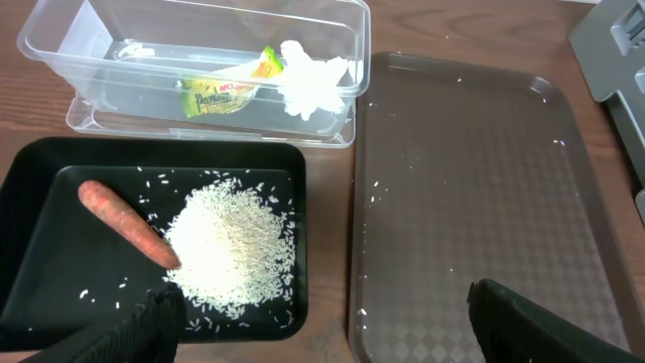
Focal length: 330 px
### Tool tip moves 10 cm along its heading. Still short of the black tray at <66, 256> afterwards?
Yes

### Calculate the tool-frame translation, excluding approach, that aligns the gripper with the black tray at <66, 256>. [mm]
243 mm to the left; 124 mm down

